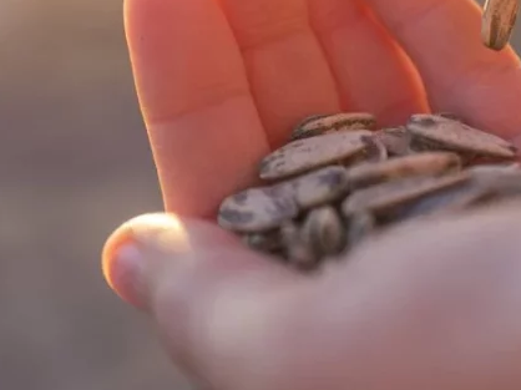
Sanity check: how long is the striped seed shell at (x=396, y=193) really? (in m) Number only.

0.017

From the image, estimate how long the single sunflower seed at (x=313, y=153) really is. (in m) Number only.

0.016

